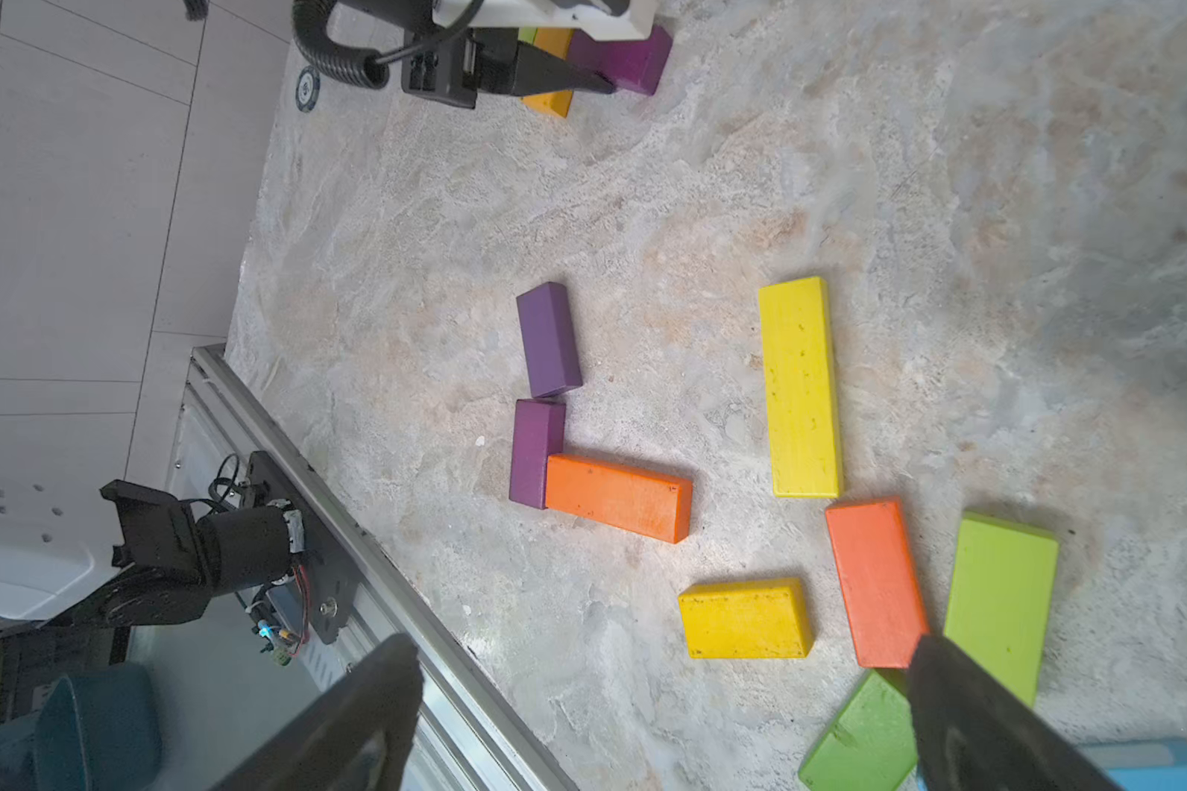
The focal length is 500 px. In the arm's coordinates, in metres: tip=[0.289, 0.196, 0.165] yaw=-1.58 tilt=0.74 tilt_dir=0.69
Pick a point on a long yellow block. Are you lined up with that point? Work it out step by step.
Long yellow block: at (801, 410)
Going straight down, the gripper lands at: (831, 522)
Error right in the image ≈ -0.011 m
Error up in the image ≈ 0.045 m
Image right, in the arm's axes = (cos(yaw), sin(yaw)) = (cos(-1.58), sin(-1.58)) = (-0.009, -1.000)
Image up, in the arm's axes = (-sin(yaw), cos(yaw)) = (1.000, -0.009)
Move = error right · image right + error up · image up = -0.011 · (-0.009, -1.000) + 0.045 · (1.000, -0.009) = (0.045, 0.011) m
New position = tip + move = (0.289, 0.196) + (0.045, 0.011) = (0.334, 0.207) m
Length of the move = √(0.045² + 0.011²) = 0.046 m
Lined up (within 0.02 m)? 0.046 ≥ 0.02, so no
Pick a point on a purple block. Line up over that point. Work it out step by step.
Purple block: at (543, 308)
Going straight down, the gripper lands at: (831, 522)
Error right in the image ≈ -0.168 m
Error up in the image ≈ 0.101 m
Image right, in the arm's axes = (cos(yaw), sin(yaw)) = (cos(-1.58), sin(-1.58)) = (-0.009, -1.000)
Image up, in the arm's axes = (-sin(yaw), cos(yaw)) = (1.000, -0.009)
Move = error right · image right + error up · image up = -0.168 · (-0.009, -1.000) + 0.101 · (1.000, -0.009) = (0.103, 0.167) m
New position = tip + move = (0.289, 0.196) + (0.103, 0.167) = (0.392, 0.363) m
Length of the move = √(0.103² + 0.167²) = 0.196 m
Lined up before moving (within 0.02 m)? 0.196 ≥ 0.02, so no
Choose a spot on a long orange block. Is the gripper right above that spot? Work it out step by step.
Long orange block: at (637, 500)
Going straight down, the gripper lands at: (831, 522)
Error right in the image ≈ -0.100 m
Error up in the image ≈ 0.000 m
Image right, in the arm's axes = (cos(yaw), sin(yaw)) = (cos(-1.58), sin(-1.58)) = (-0.009, -1.000)
Image up, in the arm's axes = (-sin(yaw), cos(yaw)) = (1.000, -0.009)
Move = error right · image right + error up · image up = -0.100 · (-0.009, -1.000) + 0.000 · (1.000, -0.009) = (0.001, 0.100) m
New position = tip + move = (0.289, 0.196) + (0.001, 0.100) = (0.290, 0.296) m
Length of the move = √(0.001² + 0.100²) = 0.100 m
Lined up (within 0.02 m)? 0.100 ≥ 0.02, so no
